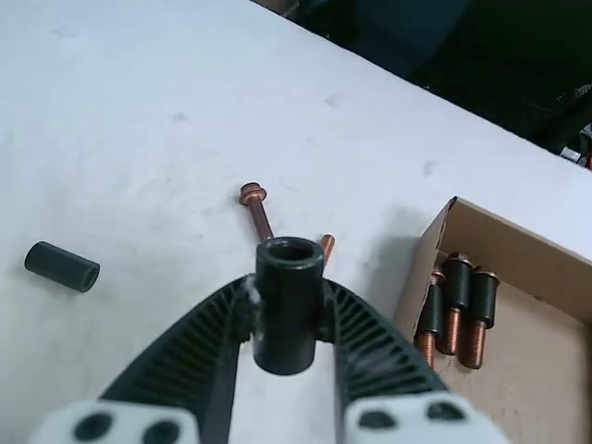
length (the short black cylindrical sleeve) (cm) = 4.1
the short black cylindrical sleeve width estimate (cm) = 2.0
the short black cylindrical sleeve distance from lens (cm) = 11.6
